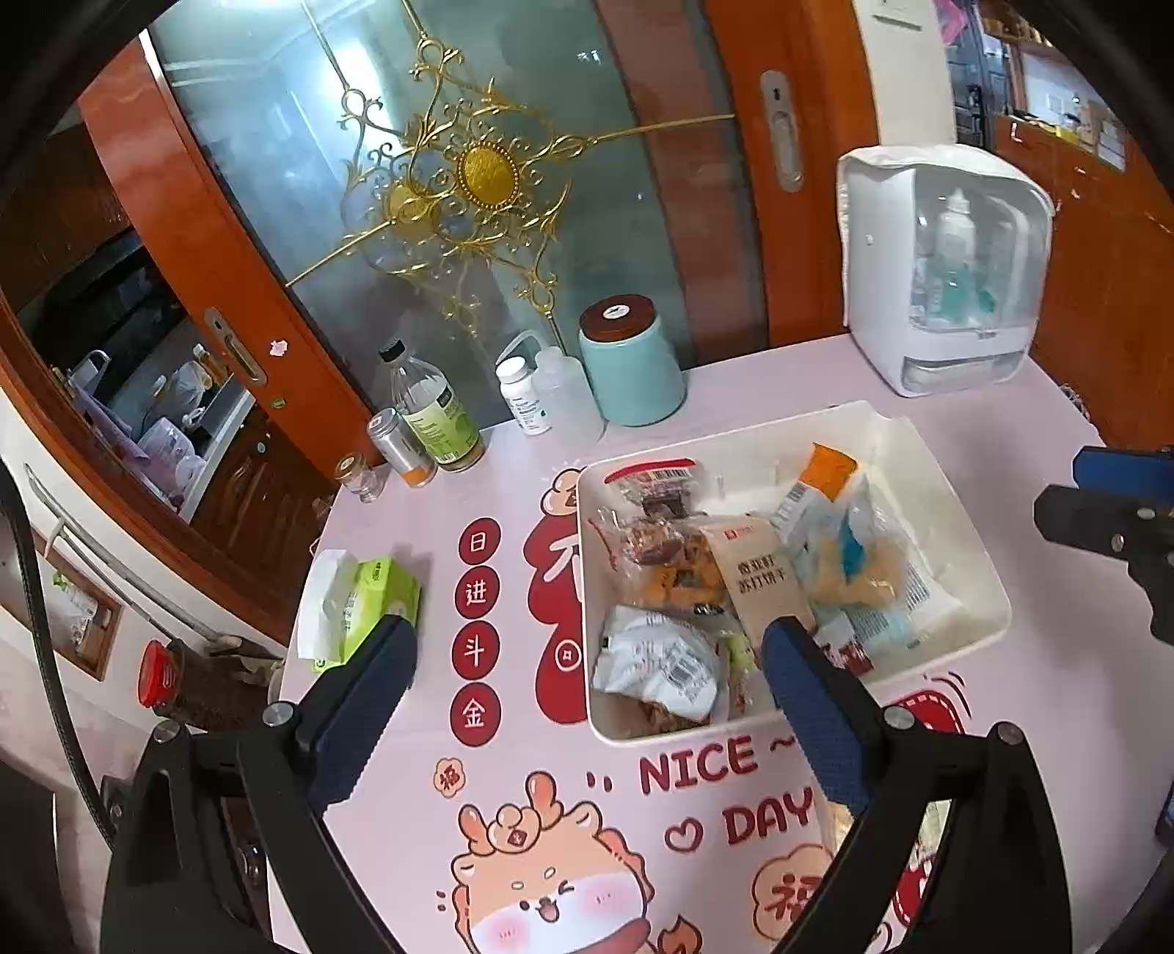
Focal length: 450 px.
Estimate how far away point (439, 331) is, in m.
0.571
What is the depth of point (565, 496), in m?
0.519
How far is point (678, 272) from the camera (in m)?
0.540
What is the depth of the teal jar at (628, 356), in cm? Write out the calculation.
Real span: about 15.8 cm
Endpoints: (606, 298), (653, 422)
Apparent span = sqrt((653 - 606)^2 + (422 - 298)^2) = 133 px
Distance = focal length * real span / apparent span = 450 * 15.8 / 133 = 53.5 cm
